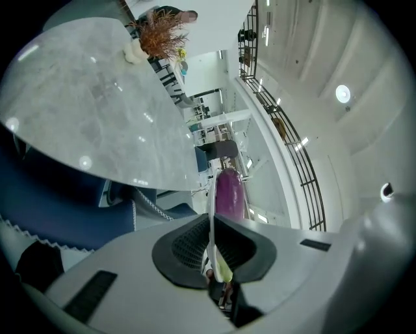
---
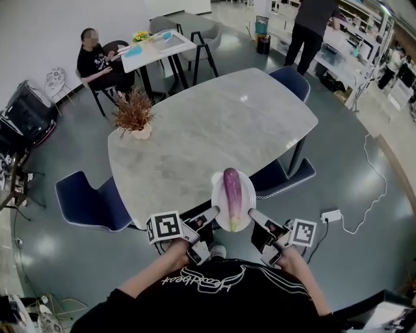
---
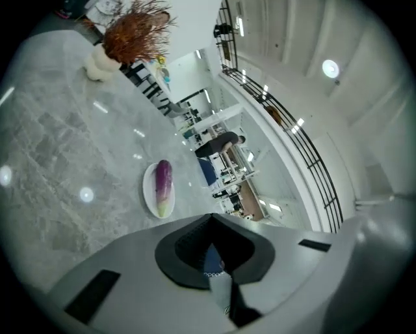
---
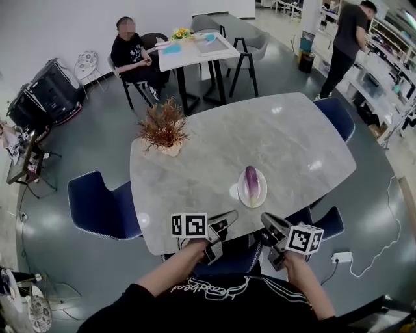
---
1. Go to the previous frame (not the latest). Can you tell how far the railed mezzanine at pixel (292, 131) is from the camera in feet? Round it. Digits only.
8
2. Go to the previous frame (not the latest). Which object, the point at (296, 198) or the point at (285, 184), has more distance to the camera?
point at (285, 184)
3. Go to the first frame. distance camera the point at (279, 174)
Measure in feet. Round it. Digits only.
8
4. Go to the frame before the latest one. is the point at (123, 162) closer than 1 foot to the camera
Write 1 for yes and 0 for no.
1
